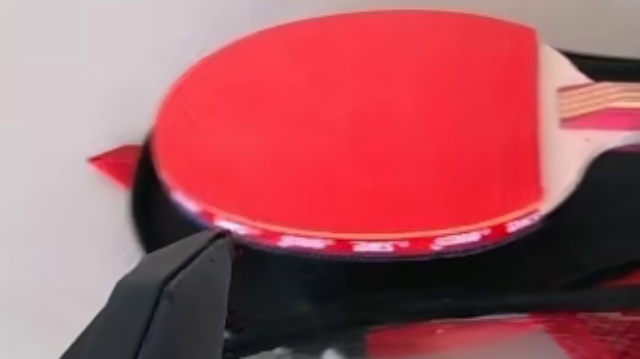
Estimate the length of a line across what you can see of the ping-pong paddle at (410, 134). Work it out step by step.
Physical size ≈ 18.1 cm
Edge pixels: (157, 123), (639, 145)
Apparent size = √((639 − 157)² + (145 − 123)²) = 483 px
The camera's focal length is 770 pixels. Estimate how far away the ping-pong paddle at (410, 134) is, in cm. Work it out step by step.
Distance from the camera = focal length × physical size ÷ apparent size = 770 × 18.1 ÷ 483 = 28.9 cm
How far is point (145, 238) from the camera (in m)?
0.28
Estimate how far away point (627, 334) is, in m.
0.23
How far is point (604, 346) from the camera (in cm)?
23.1
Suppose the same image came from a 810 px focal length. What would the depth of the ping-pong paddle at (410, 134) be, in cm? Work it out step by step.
Distance from the camera = focal length × physical size ÷ apparent size = 810 × 18.1 ÷ 483 = 30.4 cm
